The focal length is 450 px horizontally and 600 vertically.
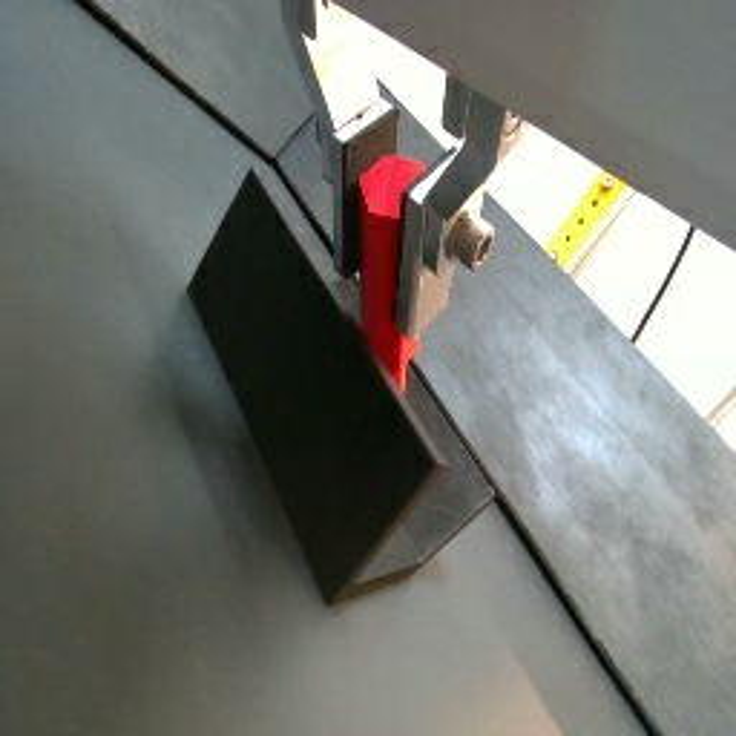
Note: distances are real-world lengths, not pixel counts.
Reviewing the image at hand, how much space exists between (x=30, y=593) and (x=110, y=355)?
0.065 m

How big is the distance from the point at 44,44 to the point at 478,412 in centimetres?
34.1

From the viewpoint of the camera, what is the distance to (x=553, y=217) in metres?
0.562

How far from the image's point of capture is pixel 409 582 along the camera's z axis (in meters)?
0.180

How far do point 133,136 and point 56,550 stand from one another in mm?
225

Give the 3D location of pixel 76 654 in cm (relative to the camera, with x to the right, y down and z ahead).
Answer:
(-5.1, 3.8, 8.0)

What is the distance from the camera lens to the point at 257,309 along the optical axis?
169 millimetres

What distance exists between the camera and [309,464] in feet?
0.483

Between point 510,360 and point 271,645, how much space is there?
333mm

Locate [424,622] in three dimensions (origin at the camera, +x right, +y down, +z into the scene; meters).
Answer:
(0.025, 0.072, 0.170)

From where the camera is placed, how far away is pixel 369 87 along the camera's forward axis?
130mm

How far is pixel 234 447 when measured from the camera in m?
0.151

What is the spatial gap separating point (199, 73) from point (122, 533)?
416 millimetres

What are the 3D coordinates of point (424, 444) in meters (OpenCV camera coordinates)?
(0.018, 0.015, 0.127)

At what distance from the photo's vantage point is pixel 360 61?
12.4cm

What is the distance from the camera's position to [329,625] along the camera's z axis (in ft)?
0.433

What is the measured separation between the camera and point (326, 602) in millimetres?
137

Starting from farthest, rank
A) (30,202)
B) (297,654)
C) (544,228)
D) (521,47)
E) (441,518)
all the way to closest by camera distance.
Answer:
(544,228), (441,518), (30,202), (297,654), (521,47)

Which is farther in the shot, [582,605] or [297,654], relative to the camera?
[582,605]

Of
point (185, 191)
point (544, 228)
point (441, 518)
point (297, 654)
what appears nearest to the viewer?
point (297, 654)

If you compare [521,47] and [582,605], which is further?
[582,605]

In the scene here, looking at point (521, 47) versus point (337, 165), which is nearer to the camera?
point (521, 47)

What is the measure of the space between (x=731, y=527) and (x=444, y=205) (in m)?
0.368
